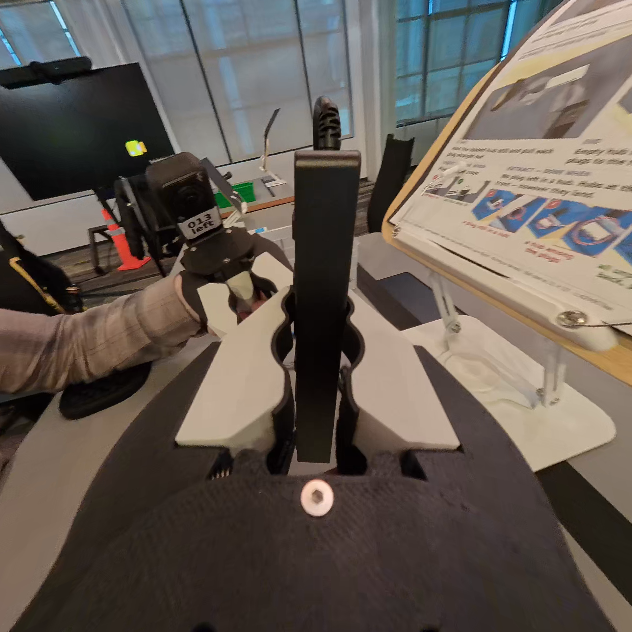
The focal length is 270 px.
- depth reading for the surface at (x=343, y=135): 4.80 metres
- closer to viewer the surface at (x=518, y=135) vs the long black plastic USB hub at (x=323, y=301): The long black plastic USB hub at (x=323, y=301)
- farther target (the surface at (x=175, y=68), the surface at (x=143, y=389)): The surface at (x=175, y=68)
